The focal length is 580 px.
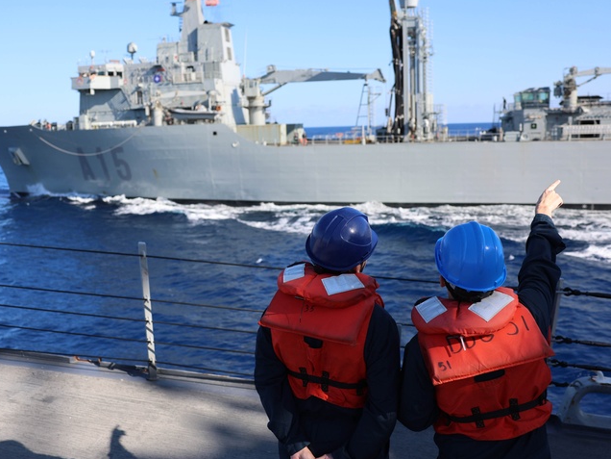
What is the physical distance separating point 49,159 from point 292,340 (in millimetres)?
27200

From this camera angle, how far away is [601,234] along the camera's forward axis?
19729 mm

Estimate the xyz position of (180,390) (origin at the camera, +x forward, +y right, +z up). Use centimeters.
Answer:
(392, -87, -110)

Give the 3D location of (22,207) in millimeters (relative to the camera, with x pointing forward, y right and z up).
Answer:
(26234, -13571, 1057)

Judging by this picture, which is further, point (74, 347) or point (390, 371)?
point (74, 347)

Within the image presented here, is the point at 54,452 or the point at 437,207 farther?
the point at 437,207

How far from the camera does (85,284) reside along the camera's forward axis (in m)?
14.8

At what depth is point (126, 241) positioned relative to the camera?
734 inches

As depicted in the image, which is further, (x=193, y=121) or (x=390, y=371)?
(x=193, y=121)

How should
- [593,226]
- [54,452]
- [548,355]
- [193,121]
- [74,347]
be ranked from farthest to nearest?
[193,121] > [593,226] > [74,347] > [54,452] > [548,355]

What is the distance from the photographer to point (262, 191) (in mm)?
23750

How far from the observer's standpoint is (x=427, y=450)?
130 inches

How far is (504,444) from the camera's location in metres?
1.92

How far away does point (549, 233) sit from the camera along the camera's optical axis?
2.29m

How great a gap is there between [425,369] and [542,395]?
16.3 inches

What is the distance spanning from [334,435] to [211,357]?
8.66 m

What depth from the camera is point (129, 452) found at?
318 cm

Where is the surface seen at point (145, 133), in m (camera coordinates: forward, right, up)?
(23.08, -6.61, 3.97)

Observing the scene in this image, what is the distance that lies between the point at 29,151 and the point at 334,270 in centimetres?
2793

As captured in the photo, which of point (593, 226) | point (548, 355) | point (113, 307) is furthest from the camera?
point (593, 226)

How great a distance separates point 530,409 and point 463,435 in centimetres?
22

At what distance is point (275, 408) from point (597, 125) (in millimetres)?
23484

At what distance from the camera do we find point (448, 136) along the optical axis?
2472 centimetres
